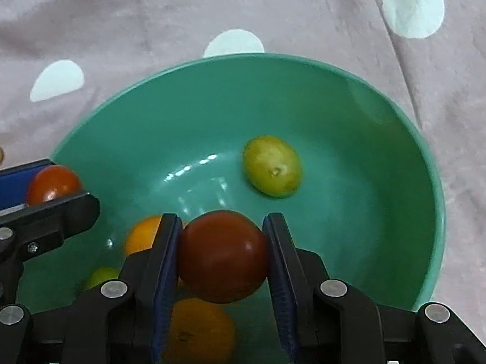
Q1. I need the green bowl at (x=412, y=153) at the darker red tomato at (x=224, y=255). Do I move it left or right in the picture?
A1. left

Q2. To reach the darker red tomato at (x=224, y=255), which is stationary, would the yellow-green fruit at (x=272, y=166) move closer to the camera or farther from the camera?
A2. closer

Q3. Seen from the camera, does the yellow-green fruit at (x=272, y=166) have to move closer or farther to get over to the green bowl at (x=412, y=153)?
A3. closer

Q4. Is the yellow-green fruit at (x=272, y=166) thinner than 5 cm in width? True or false?
A4. true

Q5. Horizontally in the photo, is the path from the green bowl at (x=412, y=153) to the yellow-green fruit at (x=272, y=166) to the right or to the left?
A5. left

Q6. For moving the darker red tomato at (x=224, y=255) to the yellow-green fruit at (x=272, y=166), state the direction in the image: up or down.
A6. up

Q7. For moving the green bowl at (x=412, y=153) to the darker red tomato at (x=224, y=255), state the direction in the image: up or down.
A7. down

